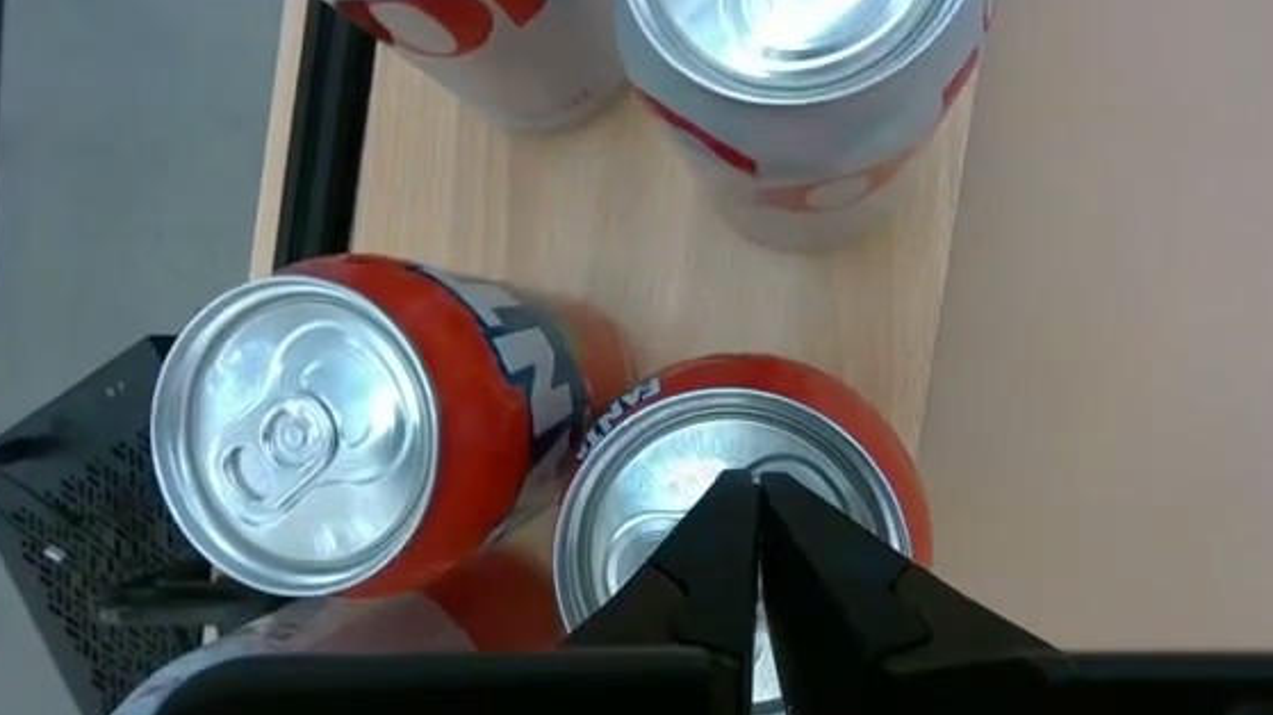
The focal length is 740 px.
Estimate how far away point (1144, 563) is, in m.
0.263
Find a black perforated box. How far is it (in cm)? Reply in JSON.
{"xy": [58, 479], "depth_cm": 66.9}
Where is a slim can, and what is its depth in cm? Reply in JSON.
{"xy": [383, 390], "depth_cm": 12.2}
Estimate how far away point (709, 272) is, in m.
0.235
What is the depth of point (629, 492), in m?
0.118
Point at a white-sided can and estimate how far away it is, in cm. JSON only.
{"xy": [798, 58], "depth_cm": 10.8}
